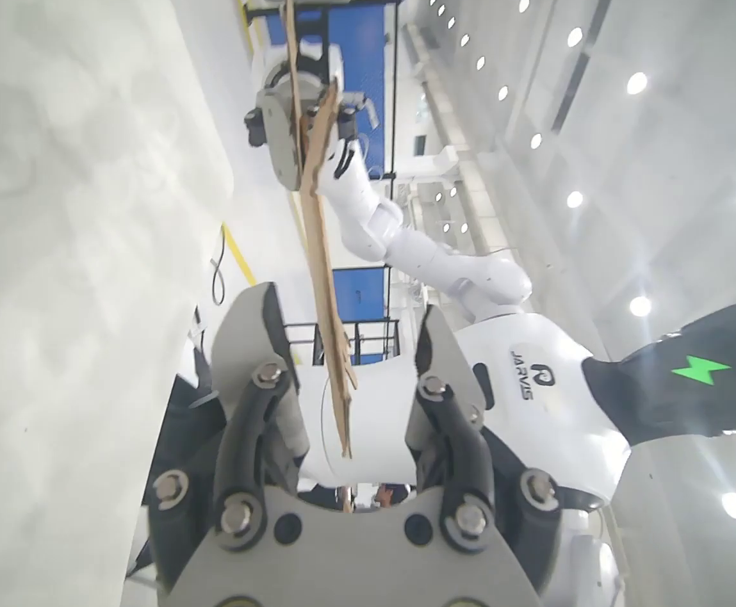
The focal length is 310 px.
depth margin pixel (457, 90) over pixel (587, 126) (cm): 227
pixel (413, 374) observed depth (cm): 51
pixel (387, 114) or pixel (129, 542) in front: pixel (129, 542)
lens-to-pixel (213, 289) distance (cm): 167
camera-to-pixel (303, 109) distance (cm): 24
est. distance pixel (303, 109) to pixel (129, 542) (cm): 48
